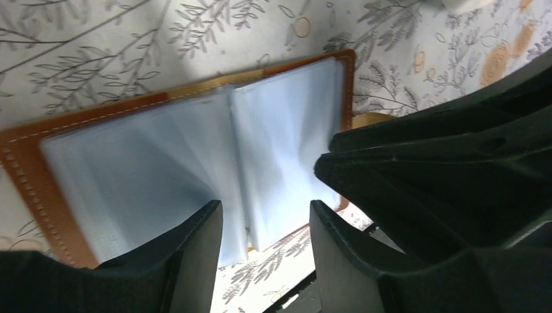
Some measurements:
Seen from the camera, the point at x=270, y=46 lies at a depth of 14.3 centimetres.
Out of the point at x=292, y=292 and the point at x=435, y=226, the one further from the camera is the point at x=292, y=292.
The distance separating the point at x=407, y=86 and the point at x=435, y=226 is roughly 11.2 centimetres.
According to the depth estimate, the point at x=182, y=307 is 7.7 centimetres from the camera.
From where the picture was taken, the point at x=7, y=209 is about 11.0 centimetres away.
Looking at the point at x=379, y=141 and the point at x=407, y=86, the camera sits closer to the point at x=379, y=141.
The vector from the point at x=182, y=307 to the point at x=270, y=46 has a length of 11.2 centimetres.
